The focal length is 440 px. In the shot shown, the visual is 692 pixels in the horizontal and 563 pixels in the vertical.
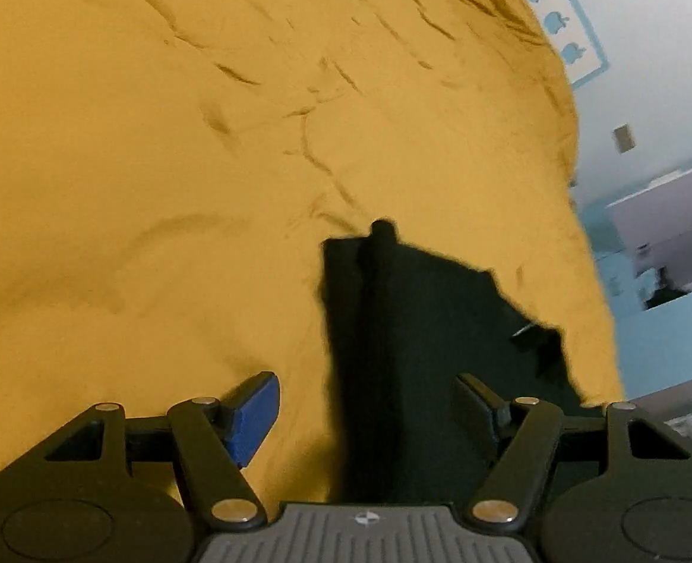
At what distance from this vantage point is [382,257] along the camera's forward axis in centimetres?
22.9

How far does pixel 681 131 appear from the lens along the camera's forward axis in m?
1.594

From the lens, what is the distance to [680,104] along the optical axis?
1.499 meters

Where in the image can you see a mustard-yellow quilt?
(126, 118)

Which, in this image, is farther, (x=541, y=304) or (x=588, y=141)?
(x=588, y=141)

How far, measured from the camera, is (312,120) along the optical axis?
257 mm

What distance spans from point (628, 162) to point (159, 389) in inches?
90.76

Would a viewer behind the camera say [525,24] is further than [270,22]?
Yes

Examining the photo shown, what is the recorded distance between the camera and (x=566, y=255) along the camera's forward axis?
0.782 metres

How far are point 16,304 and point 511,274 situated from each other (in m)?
0.439

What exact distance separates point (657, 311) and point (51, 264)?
79.69 inches

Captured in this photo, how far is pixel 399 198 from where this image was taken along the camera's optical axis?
0.312m

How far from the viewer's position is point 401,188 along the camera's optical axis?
1.049 feet

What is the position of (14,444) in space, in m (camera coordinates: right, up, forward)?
(-0.103, -0.050, 0.101)

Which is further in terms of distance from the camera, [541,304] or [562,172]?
[562,172]

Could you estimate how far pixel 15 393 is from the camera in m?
0.109

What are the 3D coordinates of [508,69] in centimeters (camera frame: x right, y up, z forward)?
(48.9, 64.7, 117.5)

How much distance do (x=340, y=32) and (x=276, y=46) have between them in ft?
0.383
